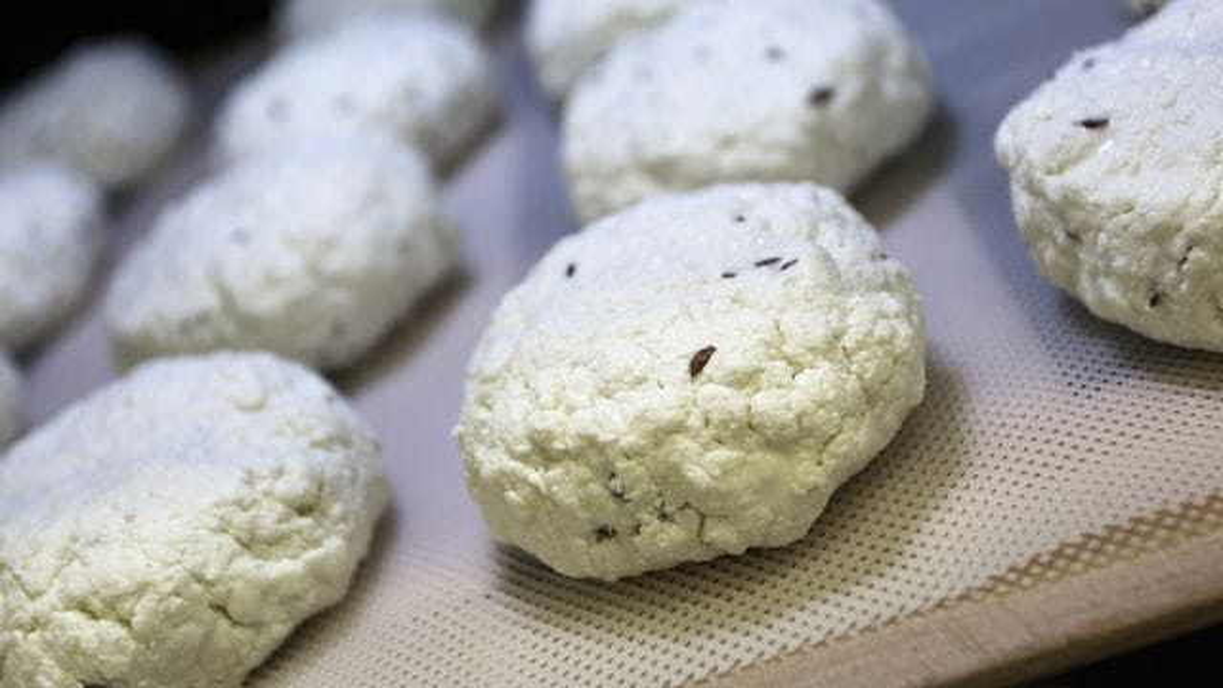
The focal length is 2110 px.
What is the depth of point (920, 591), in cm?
31.7
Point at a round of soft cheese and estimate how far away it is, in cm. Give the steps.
Pixel: (688, 381)
Edge pixels: (471, 492), (902, 270)
Apparent size = sqrt((902 - 471)^2 + (492 - 270)^2) = 485 px
Actual size ≈ 7.7 cm
Depth = focal length * actual size / apparent size = 2110 * 7.7 / 485 = 33.5 cm
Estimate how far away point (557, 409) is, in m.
0.335
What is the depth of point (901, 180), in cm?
41.4
